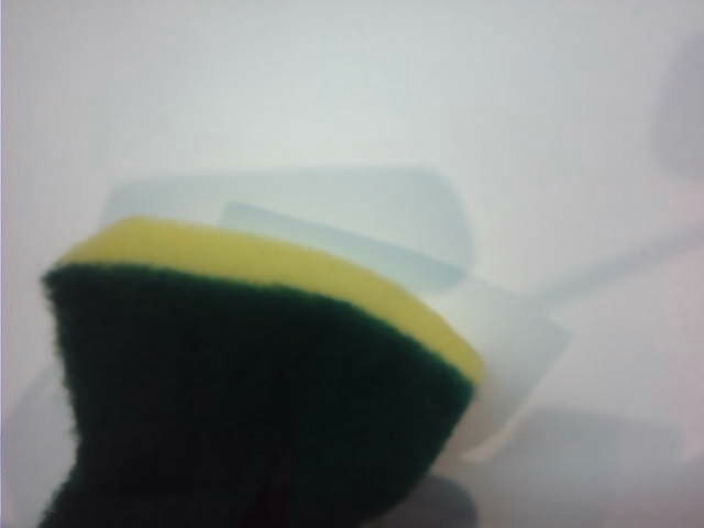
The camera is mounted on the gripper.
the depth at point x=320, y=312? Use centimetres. 9.6cm
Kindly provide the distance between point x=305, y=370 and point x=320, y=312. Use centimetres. 1.1cm
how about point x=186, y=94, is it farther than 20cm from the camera no
